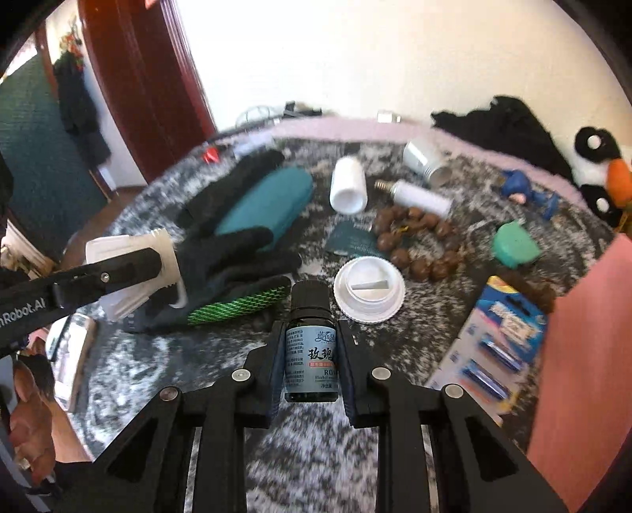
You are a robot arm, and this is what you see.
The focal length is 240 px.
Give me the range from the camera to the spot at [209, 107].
Maybe 74.9 cm.
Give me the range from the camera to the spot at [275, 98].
Maybe 63.5 cm.
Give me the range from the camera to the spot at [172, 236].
Maybe 32.3 cm.
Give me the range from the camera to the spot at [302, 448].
Maybe 14.6 cm.
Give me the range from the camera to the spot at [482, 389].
Maybe 14.3 cm.
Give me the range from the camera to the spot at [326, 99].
Maybe 58.1 cm.
